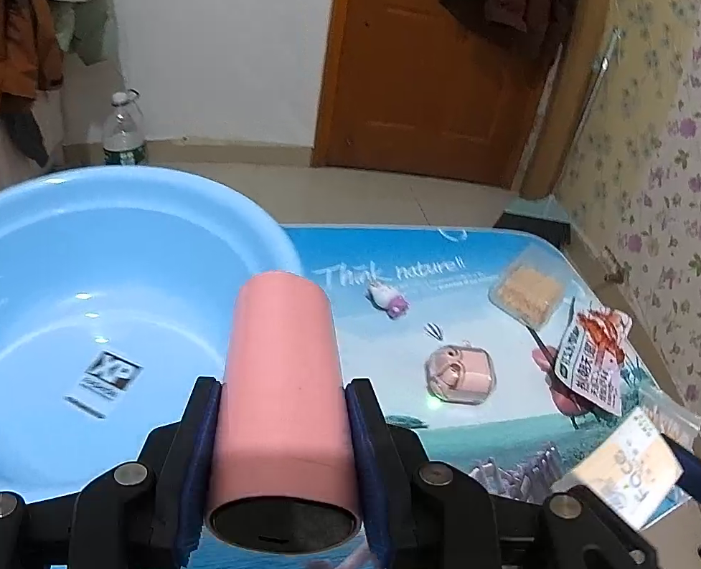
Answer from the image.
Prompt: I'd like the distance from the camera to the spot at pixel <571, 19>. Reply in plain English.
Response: The depth of the spot at pixel <571, 19> is 1.26 metres.

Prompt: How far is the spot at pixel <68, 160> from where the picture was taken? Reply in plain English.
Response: The spot at pixel <68, 160> is at a depth of 1.46 metres.

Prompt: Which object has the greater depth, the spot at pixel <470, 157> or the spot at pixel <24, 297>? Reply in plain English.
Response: Checking the spot at pixel <470, 157> against the spot at pixel <24, 297>, the farther from the camera turns out to be the spot at pixel <470, 157>.

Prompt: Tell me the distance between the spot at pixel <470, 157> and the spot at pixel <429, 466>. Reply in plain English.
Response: Straight-line distance, the spot at pixel <470, 157> to the spot at pixel <429, 466>: 1.90 metres.

